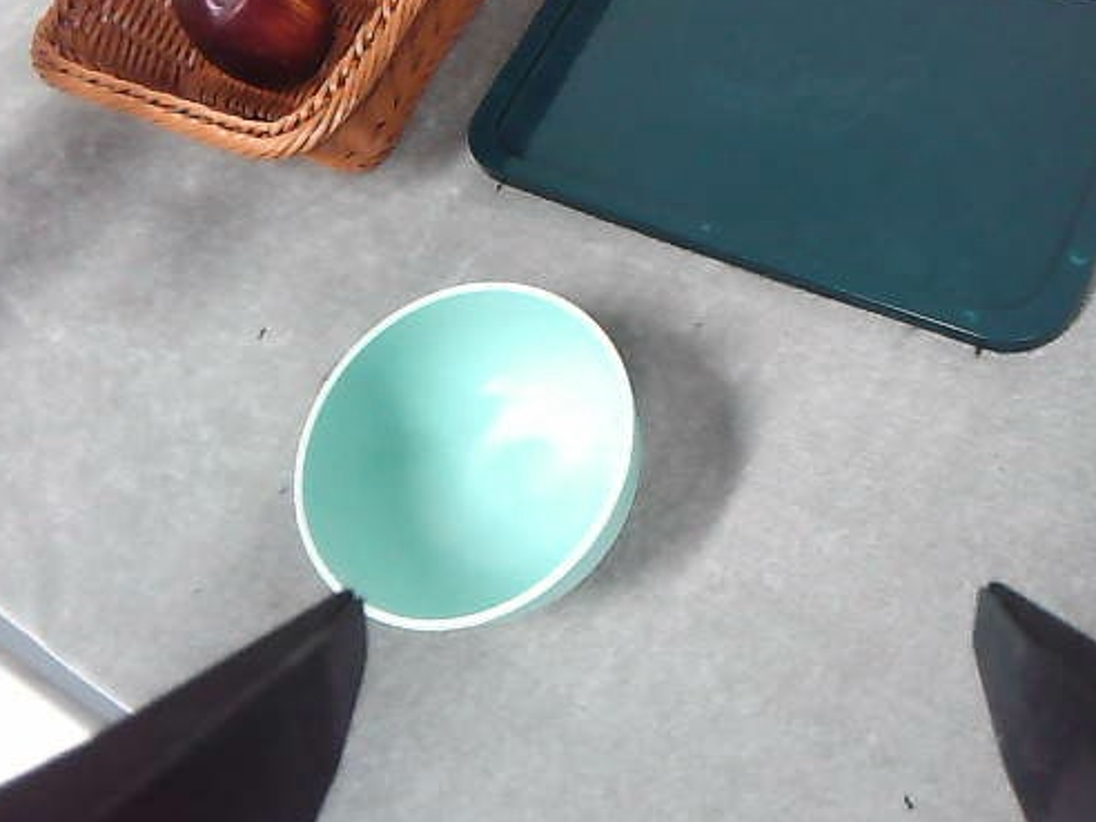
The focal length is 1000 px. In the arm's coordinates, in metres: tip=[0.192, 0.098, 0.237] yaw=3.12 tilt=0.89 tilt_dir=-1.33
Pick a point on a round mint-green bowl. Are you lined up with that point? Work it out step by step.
Round mint-green bowl: pixel (471, 453)
Spot straight below the gripper: (883, 791)
Offset right in the image ~ -0.146 m
Offset up in the image ~ 0.123 m
Image right, in the arm's axes = (cos(yaw), sin(yaw)) = (cos(3.12), sin(3.12)) = (-1.000, 0.022)
Image up, in the arm's axes = (-sin(yaw), cos(yaw)) = (-0.022, -1.000)
Move = offset right * image right + offset up * image up = -0.146 * (-1.000, 0.022) + 0.123 * (-0.022, -1.000) = (0.143, -0.126) m
Goal = tip + move = (0.192, 0.098) + (0.143, -0.126) = (0.335, -0.028) m
Distance to move = sqrt(0.143**2 + (-0.126)**2) = 0.191 m
Lined up (within 0.02 m)? 0.191 >= 0.02, so no
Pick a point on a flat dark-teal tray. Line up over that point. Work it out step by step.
Flat dark-teal tray: pixel (852, 114)
Spot straight below the gripper: (883, 791)
Offset right in the image ~ 0.012 m, ignoring height (the point only appears left of the landing spot because of the viewpoint)
Offset up in the image ~ 0.250 m
Image right, in the arm's axes = (cos(yaw), sin(yaw)) = (cos(3.12), sin(3.12)) = (-1.000, 0.022)
Image up, in the arm's axes = (-sin(yaw), cos(yaw)) = (-0.022, -1.000)
Move = offset right * image right + offset up * image up = 0.012 * (-1.000, 0.022) + 0.250 * (-0.022, -1.000) = (-0.018, -0.250) m
Goal = tip + move = (0.192, 0.098) + (-0.018, -0.250) = (0.174, -0.152) m
Distance to move = sqrt((-0.018)**2 + (-0.250)**2) = 0.251 m
Already lined up (within 0.02 m)? 0.251 >= 0.02, so no
